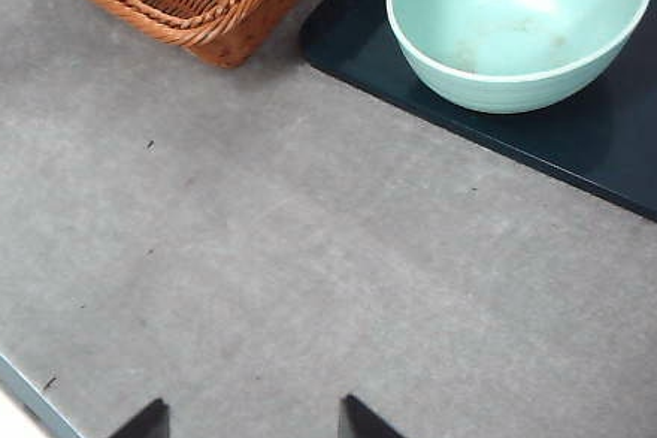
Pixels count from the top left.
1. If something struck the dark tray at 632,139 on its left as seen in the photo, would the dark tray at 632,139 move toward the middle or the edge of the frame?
the edge
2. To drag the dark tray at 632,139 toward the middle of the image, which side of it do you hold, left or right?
left
